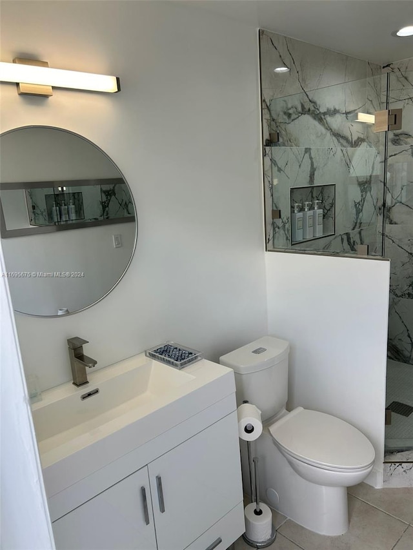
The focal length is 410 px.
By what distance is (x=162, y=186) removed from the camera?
1918 mm

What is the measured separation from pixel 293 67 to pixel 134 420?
211cm

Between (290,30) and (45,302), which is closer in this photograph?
(45,302)

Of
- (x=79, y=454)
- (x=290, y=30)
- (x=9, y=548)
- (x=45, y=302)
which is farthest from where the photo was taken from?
(x=290, y=30)

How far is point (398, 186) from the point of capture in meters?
2.77

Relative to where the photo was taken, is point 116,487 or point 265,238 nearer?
point 116,487

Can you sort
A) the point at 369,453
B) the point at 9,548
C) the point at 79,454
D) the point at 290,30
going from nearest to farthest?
the point at 9,548 → the point at 79,454 → the point at 369,453 → the point at 290,30

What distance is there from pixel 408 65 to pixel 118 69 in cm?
220

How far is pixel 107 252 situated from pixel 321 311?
1272mm

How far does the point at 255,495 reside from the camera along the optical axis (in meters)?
2.06

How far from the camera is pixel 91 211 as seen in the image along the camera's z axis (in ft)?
5.50

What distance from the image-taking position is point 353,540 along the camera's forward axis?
1.95 meters

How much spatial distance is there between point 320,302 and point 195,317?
2.42 feet

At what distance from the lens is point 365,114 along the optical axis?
2.32 m

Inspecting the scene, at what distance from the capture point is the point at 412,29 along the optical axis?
234 centimetres

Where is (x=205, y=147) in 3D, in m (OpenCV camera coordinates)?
(0.00, -0.65, 2.09)

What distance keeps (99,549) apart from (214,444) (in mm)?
545

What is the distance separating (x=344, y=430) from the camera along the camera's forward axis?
205cm

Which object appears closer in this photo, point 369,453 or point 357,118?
point 369,453

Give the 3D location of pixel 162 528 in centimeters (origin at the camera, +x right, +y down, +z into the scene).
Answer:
(-16, 93, 150)

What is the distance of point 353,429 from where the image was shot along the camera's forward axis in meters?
2.06

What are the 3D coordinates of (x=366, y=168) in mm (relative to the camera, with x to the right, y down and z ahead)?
(975, -647, 2488)

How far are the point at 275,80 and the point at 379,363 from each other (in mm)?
1671
